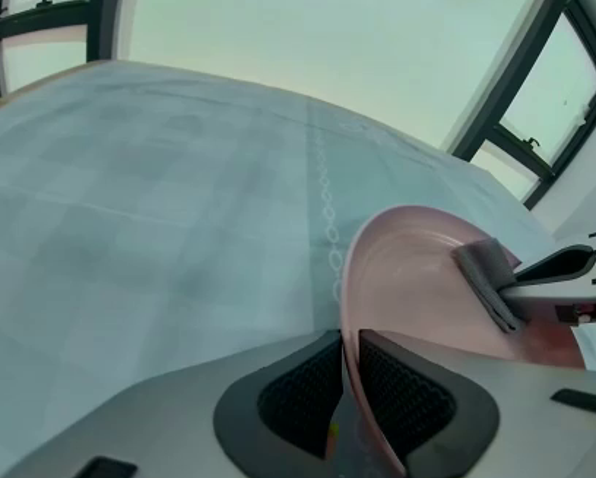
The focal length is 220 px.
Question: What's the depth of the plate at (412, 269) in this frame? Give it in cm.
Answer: 15.7 centimetres

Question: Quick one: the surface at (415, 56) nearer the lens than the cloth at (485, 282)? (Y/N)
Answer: N

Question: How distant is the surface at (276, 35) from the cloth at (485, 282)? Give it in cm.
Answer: 89.0 centimetres

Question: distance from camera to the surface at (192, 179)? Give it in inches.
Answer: 7.3 inches

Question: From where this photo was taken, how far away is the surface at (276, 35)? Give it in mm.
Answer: 591 millimetres

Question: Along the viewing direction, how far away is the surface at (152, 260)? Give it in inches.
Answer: 5.1 inches

